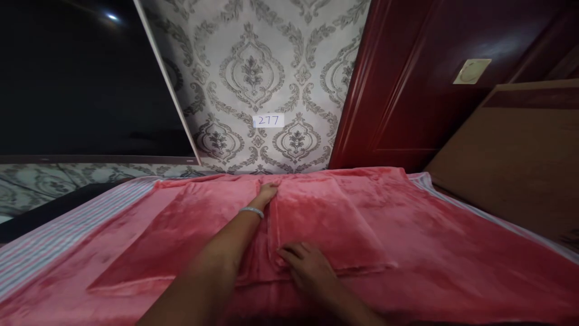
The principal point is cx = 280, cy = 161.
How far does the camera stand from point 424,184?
71.4 centimetres

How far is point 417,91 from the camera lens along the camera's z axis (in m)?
0.524

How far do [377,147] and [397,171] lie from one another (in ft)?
0.704

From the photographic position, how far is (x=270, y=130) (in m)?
0.627

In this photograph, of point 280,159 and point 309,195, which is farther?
point 280,159

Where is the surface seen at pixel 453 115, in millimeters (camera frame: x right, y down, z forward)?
(693, -245, 580)

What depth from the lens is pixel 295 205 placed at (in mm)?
461

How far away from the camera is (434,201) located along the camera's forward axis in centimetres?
54.5

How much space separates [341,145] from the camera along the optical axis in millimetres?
668

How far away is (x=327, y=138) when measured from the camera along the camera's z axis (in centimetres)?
66.9

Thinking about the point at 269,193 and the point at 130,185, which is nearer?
the point at 269,193

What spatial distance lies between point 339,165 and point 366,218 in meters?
0.355

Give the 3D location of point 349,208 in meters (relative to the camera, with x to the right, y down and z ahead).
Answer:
(0.216, 0.180, 0.446)

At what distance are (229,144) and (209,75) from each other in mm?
324

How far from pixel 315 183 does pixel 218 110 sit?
535mm

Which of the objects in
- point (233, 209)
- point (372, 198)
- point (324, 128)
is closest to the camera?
point (233, 209)

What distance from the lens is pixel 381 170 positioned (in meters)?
0.731

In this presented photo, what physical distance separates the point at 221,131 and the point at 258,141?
0.543 feet

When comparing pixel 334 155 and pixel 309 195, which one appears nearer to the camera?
pixel 309 195

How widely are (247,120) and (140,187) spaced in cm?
61.3

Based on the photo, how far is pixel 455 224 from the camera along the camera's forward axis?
46.3cm

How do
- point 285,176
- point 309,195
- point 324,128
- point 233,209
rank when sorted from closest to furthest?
1. point 233,209
2. point 309,195
3. point 324,128
4. point 285,176

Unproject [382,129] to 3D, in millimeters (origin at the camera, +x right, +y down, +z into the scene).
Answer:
(441, -190, 618)
